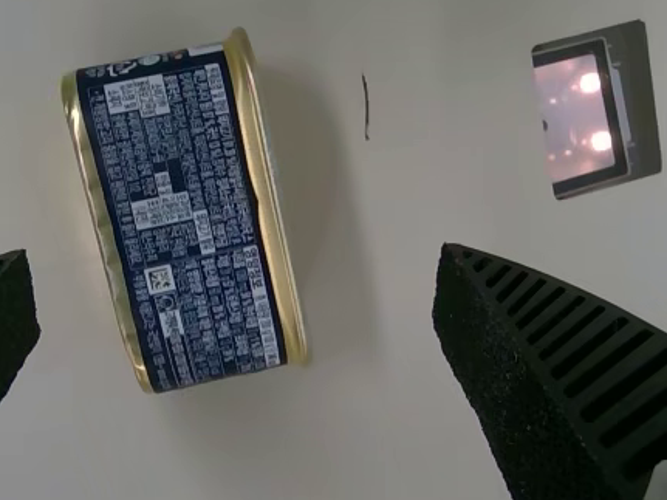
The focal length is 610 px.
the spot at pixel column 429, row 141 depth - 24 centimeters.
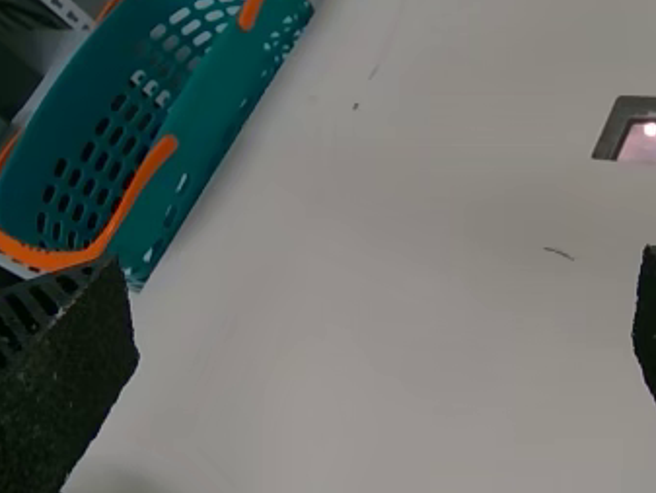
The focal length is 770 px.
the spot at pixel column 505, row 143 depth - 53 centimeters.
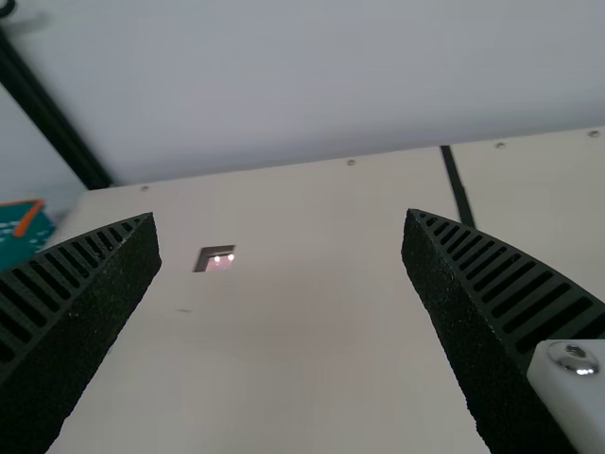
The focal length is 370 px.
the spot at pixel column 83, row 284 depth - 8 centimeters.
